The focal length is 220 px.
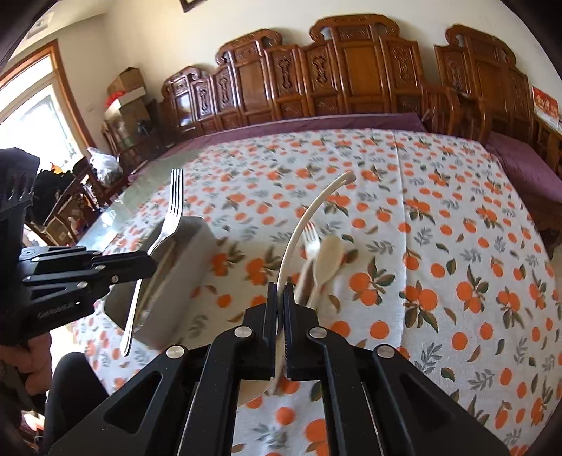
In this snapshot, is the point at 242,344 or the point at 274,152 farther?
the point at 274,152

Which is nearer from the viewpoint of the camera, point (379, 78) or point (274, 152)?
point (274, 152)

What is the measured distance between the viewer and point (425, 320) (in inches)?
6.92

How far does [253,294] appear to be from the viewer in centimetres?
26.0

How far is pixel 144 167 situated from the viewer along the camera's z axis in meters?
1.379

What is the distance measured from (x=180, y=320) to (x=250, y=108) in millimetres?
1406

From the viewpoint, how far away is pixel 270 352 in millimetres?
72

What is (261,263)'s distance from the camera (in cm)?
29.3

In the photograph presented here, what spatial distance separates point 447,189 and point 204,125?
169.5 centimetres

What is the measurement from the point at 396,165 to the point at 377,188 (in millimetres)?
102

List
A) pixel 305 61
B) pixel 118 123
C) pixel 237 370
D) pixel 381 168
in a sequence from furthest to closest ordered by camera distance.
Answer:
pixel 118 123 > pixel 305 61 > pixel 381 168 > pixel 237 370

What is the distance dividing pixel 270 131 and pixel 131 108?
146.5 cm

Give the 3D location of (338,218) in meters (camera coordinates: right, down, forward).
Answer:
(0.087, -0.028, 0.316)

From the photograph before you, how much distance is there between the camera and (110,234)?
52.3 centimetres

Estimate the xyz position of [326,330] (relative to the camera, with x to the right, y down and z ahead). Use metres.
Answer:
(0.018, 0.037, 0.080)

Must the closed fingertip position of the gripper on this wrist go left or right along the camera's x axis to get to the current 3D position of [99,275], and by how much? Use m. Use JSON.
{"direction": "left", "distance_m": 0.116}

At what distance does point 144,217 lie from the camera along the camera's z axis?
0.512 m

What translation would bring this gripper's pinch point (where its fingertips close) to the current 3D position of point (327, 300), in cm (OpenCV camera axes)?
(5.2, 3.5, 10.0)

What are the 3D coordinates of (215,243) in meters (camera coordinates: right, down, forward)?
(-0.101, 0.010, 0.328)

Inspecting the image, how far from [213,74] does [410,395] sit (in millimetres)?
1768

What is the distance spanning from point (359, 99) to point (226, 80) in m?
0.910

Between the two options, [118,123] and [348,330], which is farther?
[118,123]

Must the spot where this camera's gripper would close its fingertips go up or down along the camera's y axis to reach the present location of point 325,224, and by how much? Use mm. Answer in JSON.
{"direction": "up", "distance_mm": 55}

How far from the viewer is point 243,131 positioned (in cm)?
122.5

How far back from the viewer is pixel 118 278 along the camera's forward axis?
121 mm

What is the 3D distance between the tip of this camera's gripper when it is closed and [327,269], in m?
0.133

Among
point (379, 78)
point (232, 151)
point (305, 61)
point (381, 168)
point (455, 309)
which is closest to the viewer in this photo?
point (455, 309)
